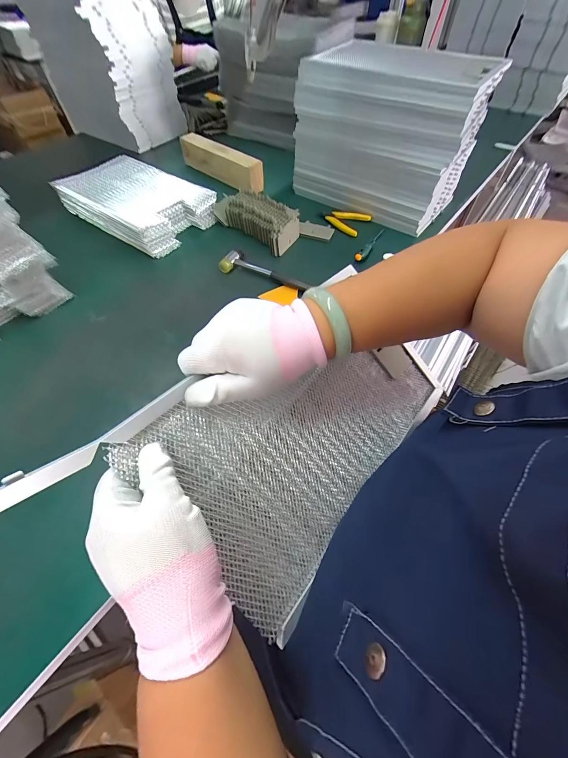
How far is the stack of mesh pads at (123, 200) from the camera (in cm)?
71.0
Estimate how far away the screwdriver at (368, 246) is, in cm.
63.0
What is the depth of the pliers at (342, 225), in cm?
66.5
